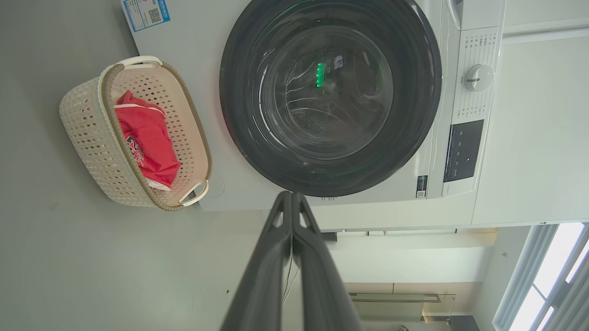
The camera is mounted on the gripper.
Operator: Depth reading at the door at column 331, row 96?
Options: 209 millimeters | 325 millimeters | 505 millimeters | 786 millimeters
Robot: 505 millimeters
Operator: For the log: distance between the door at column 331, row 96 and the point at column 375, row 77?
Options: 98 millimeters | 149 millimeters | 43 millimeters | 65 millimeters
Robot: 98 millimeters
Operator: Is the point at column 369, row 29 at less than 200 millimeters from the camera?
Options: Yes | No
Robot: No
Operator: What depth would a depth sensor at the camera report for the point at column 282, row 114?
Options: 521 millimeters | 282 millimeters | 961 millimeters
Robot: 521 millimeters
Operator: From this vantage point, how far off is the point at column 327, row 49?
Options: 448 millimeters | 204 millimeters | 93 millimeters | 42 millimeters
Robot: 448 millimeters
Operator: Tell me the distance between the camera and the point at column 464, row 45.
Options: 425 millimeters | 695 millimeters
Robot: 425 millimeters
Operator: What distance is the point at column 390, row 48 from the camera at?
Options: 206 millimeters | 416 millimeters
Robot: 416 millimeters
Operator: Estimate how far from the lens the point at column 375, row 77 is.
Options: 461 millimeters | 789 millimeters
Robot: 461 millimeters
